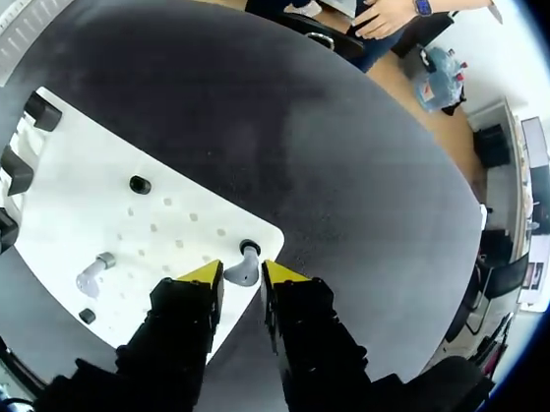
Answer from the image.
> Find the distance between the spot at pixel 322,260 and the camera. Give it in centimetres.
15.1 centimetres, roughly.
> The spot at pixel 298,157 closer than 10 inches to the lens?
Yep
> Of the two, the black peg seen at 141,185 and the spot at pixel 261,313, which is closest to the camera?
The black peg seen at 141,185, it seems.
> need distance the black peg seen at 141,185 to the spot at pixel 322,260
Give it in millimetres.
They're about 135 millimetres apart.
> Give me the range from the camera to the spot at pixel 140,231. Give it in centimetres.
Depth: 11.5 centimetres.
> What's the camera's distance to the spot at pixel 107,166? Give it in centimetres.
That's 10.9 centimetres.
